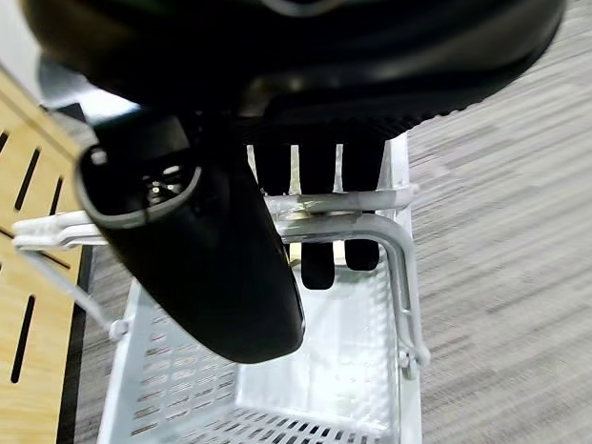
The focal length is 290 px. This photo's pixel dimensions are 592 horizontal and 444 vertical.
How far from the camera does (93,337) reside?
775mm

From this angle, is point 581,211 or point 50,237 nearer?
point 50,237

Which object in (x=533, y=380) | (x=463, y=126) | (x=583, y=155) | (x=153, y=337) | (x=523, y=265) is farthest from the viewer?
(x=463, y=126)

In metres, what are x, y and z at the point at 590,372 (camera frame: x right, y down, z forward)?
(0.536, 0.273, 0.504)

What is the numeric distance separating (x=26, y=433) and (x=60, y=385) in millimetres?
123

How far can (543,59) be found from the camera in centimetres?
113.4

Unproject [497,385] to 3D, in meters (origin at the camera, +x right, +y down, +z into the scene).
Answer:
(0.375, 0.305, 0.525)

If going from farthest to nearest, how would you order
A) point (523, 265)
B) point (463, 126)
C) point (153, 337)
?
1. point (463, 126)
2. point (523, 265)
3. point (153, 337)

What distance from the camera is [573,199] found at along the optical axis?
72.8cm

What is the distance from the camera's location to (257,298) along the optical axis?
7.1 centimetres

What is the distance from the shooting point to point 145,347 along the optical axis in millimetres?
264

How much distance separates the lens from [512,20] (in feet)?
0.15

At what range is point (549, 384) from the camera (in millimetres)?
508

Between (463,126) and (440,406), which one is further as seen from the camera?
(463,126)

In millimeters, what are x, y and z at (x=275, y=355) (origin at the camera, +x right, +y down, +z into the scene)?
(-6, 43, 91)

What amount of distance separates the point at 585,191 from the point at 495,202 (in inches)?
8.35

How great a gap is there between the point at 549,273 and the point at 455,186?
0.32 metres

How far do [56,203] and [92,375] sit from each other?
53.7 centimetres

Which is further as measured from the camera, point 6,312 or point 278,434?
point 6,312

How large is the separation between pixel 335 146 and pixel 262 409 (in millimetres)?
333

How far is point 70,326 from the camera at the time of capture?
2.374 feet

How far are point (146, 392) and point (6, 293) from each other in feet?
1.96

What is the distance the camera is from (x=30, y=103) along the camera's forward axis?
1013 mm
